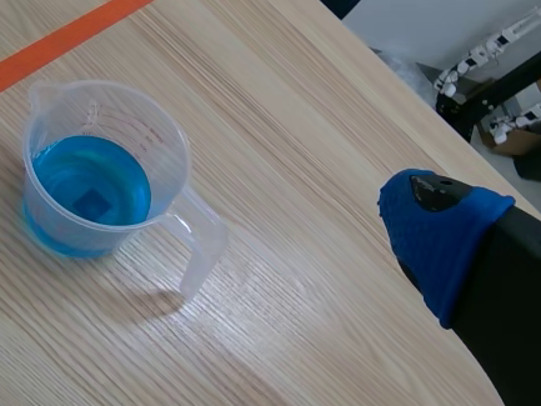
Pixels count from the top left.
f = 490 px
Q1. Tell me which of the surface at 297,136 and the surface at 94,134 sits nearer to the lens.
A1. the surface at 94,134

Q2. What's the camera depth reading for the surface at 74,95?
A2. around 0.269m

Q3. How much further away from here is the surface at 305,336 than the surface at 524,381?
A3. around 0.310m

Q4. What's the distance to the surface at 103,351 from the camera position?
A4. around 0.307m

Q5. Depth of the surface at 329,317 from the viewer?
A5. around 0.411m

